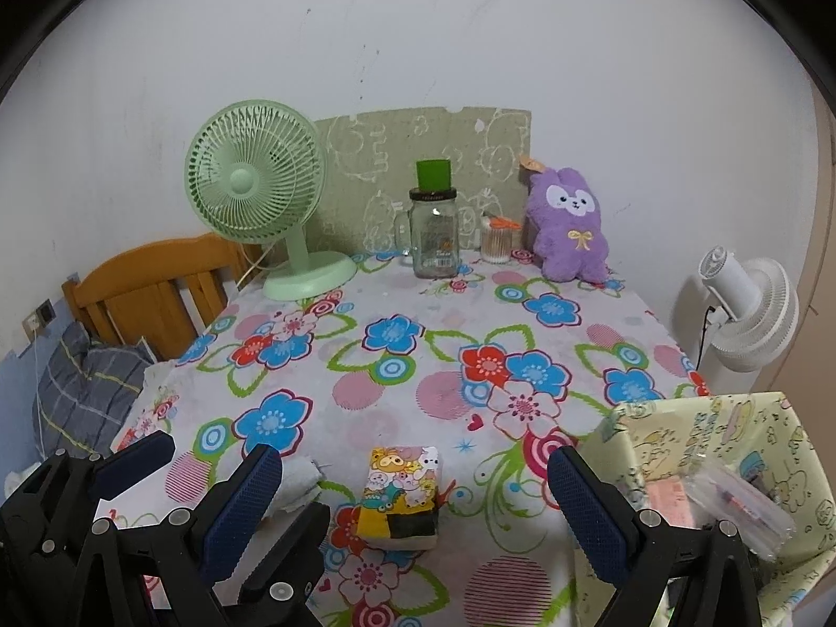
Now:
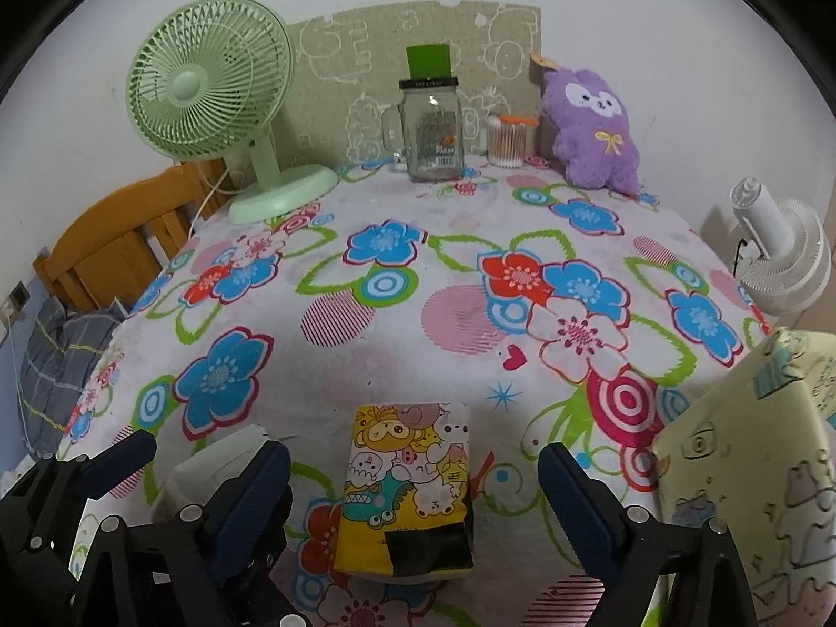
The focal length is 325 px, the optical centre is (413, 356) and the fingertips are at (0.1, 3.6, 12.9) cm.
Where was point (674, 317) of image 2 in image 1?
[606, 391]
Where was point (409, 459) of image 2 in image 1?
[402, 477]
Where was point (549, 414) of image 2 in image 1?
[494, 458]
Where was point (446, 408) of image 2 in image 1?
[426, 450]
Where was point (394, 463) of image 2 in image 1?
[394, 478]
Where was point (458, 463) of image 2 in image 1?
[430, 479]
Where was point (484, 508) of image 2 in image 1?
[447, 511]
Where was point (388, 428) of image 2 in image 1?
[391, 459]
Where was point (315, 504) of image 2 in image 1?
[342, 506]
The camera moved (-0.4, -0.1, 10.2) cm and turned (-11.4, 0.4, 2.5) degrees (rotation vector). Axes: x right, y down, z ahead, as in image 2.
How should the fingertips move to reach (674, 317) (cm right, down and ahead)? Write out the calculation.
Same point in image 1: (606, 391)
Lens distortion: too large to triangulate
Estimated depth: about 18.7 cm
Right of the camera: about 19.8 cm
Down from the camera: about -3.0 cm
From the fingertips = (right, down, depth) - fingertips = (19.8, -3.0, 18.7) - (0.1, 3.6, 12.9) = (19.7, -6.6, 5.8) cm
Between the fingers? no
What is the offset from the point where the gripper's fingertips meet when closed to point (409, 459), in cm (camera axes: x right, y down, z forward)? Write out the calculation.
Same point in image 1: (402, 477)
Lens distortion: too large to triangulate
Estimated depth: about 12.4 cm
Right of the camera: about -0.2 cm
Down from the camera: about 4.1 cm
From the fingertips = (right, down, depth) - fingertips = (-0.2, 4.1, 12.4) - (0.1, 3.6, 12.9) = (-0.3, 0.5, -0.5) cm
Between the fingers? yes
